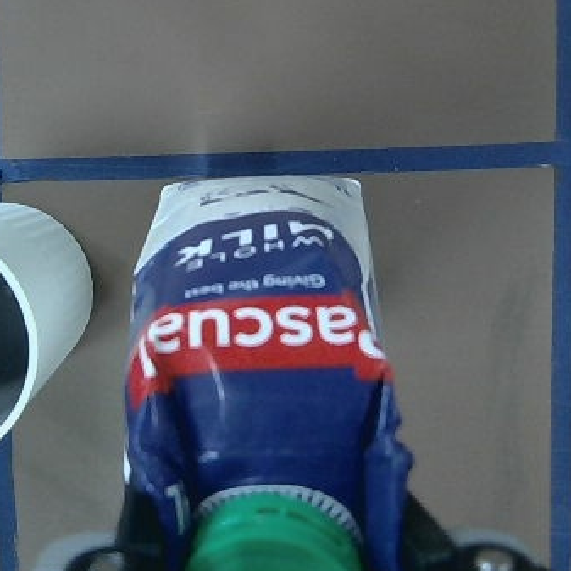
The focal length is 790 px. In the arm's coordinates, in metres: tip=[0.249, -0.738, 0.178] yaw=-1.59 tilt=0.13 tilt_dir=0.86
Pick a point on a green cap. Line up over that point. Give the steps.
Green cap: pixel (275, 558)
Where the gripper would land: (259, 493)
Error right in the image ≈ 0.004 m
Error up in the image ≈ 0.006 m (measured in the arm's xy plane; from this camera angle, the point appears below the landing spot)
Image right, in the arm's axes = (cos(yaw), sin(yaw)) = (cos(-1.59), sin(-1.59)) = (-0.019, -1.000)
Image up, in the arm's axes = (-sin(yaw), cos(yaw)) = (1.000, -0.019)
Move = error right × image right + error up × image up = 0.004 × (-0.019, -1.000) + 0.006 × (1.000, -0.019) = (0.006, -0.004) m
Goal = tip + move = (0.249, -0.738) + (0.006, -0.004) = (0.255, -0.742) m
Length of the move = √(0.006² + (-0.004)²) = 0.007 m
Lined up to begin with (within 0.02 m)? 0.007 < 0.02, so yes
